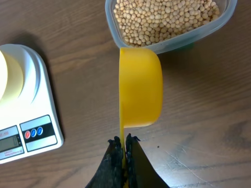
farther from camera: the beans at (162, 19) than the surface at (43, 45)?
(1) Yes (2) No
2
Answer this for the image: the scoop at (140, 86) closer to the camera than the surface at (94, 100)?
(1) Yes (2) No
1
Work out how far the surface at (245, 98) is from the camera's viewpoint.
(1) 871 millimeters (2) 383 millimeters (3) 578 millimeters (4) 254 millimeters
4
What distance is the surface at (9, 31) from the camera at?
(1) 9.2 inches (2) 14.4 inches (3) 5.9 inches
2
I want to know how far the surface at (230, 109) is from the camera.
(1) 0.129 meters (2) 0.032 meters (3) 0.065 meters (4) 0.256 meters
4
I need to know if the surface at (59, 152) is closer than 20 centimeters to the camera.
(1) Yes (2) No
2
